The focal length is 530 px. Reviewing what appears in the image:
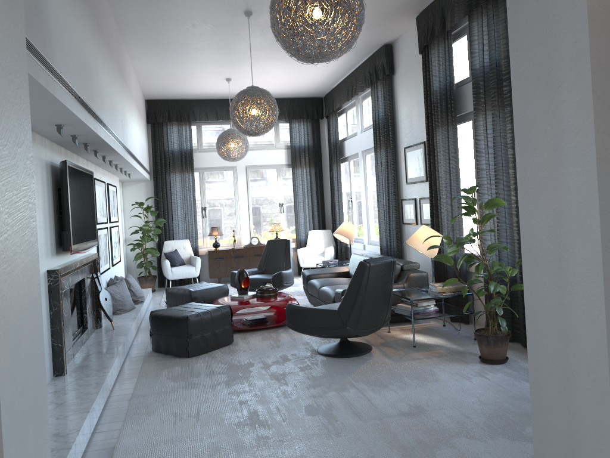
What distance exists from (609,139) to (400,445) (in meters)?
2.03

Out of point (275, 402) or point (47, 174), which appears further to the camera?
point (47, 174)

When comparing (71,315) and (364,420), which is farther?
(71,315)

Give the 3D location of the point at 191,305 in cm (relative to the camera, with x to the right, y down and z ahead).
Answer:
(-110, 94, 513)

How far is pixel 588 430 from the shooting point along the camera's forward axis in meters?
1.29

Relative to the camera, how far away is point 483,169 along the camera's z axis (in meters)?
4.76

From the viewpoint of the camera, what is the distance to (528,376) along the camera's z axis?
3.62 meters

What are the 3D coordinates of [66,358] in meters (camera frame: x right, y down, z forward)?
(-1.82, 1.15, 4.04)

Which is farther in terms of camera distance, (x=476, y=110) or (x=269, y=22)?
(x=269, y=22)

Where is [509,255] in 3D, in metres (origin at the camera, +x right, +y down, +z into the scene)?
(1.73, 0.40, 4.48)

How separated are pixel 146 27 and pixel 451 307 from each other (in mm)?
4299

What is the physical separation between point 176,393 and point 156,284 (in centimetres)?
591

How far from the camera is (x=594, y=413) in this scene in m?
1.26

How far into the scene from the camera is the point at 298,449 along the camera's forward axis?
8.90 feet

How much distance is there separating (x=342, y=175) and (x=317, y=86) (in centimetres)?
166

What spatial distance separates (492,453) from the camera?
2.56 meters

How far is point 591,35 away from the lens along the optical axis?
121 centimetres

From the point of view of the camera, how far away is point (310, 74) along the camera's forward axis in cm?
821

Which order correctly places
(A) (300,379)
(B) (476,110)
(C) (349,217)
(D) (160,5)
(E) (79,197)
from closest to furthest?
1. (A) (300,379)
2. (E) (79,197)
3. (B) (476,110)
4. (D) (160,5)
5. (C) (349,217)

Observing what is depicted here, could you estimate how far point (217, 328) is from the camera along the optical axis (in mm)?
4845

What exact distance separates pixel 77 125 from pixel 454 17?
11.4 feet

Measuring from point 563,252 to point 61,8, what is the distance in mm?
2847

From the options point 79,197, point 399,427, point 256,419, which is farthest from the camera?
point 79,197
